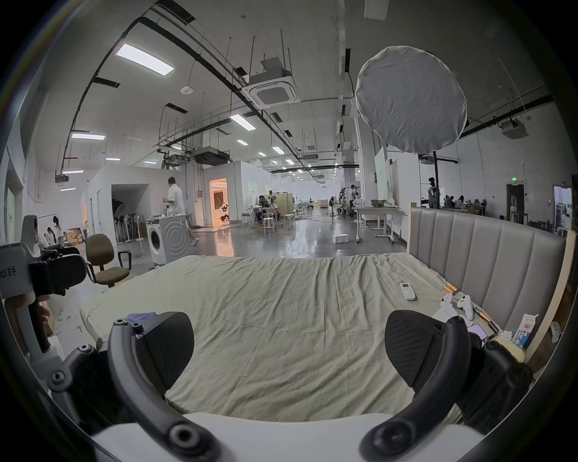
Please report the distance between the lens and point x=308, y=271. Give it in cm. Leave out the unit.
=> 99
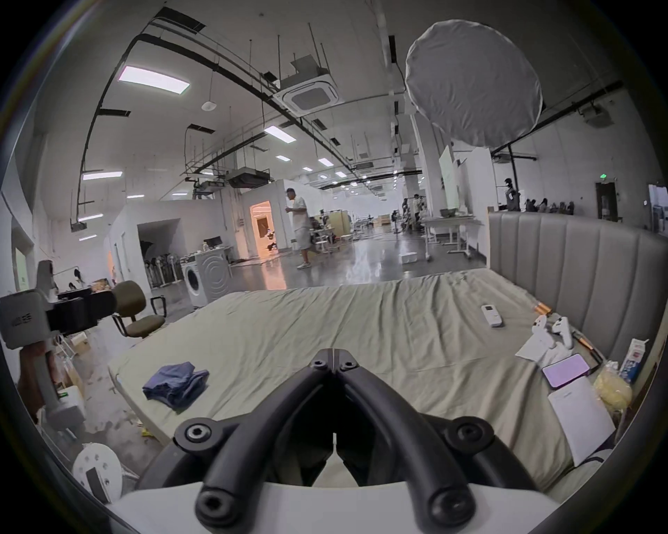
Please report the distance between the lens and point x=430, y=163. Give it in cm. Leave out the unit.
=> 479
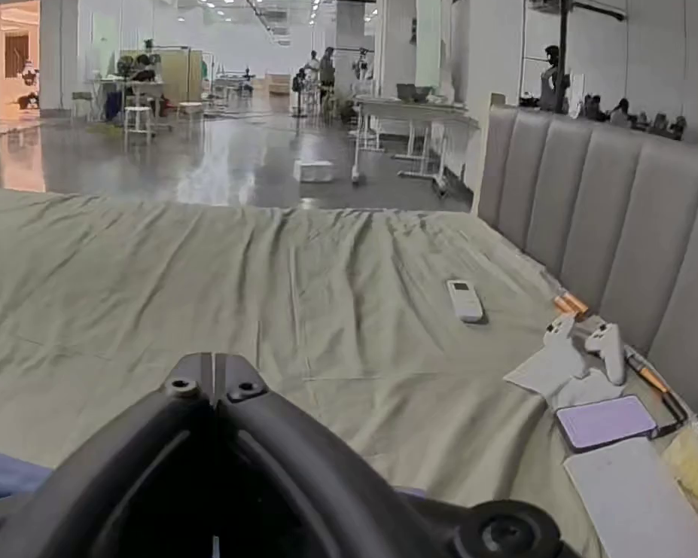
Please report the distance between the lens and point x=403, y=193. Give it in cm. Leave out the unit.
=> 347
